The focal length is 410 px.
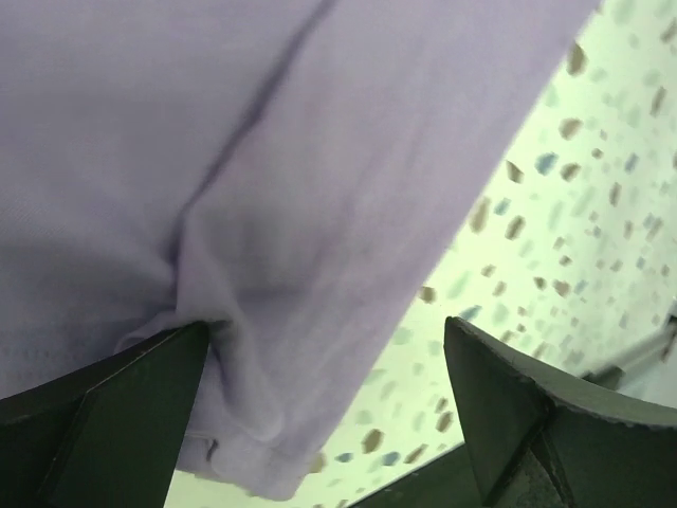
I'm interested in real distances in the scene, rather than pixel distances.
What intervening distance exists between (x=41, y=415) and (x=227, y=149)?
3.42 inches

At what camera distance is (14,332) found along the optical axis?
114mm

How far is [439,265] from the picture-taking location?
0.214m

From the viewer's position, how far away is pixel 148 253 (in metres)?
0.125

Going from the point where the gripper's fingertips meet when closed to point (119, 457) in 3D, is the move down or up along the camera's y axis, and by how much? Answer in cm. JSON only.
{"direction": "down", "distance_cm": 2.0}

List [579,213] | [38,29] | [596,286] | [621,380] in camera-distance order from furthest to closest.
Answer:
[621,380], [596,286], [579,213], [38,29]

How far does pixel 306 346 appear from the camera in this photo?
0.176 metres

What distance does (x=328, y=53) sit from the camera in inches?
5.31

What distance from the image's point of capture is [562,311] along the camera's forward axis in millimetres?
332

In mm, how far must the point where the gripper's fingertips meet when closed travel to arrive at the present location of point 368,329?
53

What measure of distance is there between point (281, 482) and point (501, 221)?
0.178m

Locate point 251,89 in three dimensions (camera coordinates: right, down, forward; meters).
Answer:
(-0.029, -0.051, 0.126)

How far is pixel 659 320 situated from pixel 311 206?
56.9cm

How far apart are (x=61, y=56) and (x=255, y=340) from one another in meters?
0.106

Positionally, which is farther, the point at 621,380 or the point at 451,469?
the point at 621,380

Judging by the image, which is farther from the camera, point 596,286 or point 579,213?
point 596,286

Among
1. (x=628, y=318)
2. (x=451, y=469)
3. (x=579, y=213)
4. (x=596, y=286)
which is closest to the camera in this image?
(x=579, y=213)

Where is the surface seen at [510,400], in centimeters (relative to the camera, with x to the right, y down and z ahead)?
(3.6, 3.1, 9.0)

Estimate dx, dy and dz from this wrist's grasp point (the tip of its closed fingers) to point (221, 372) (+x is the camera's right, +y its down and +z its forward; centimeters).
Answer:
(-3.8, 1.9, 0.7)

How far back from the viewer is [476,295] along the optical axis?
246 millimetres

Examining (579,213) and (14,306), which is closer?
(14,306)

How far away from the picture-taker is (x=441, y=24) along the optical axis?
0.511 ft

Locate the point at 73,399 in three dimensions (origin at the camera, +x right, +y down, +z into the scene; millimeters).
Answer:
(-51, 27, 77)

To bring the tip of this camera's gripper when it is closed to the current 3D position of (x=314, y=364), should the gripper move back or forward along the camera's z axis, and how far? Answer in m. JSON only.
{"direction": "forward", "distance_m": 0.034}

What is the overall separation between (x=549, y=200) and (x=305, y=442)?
0.653 feet

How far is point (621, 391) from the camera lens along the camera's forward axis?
516mm
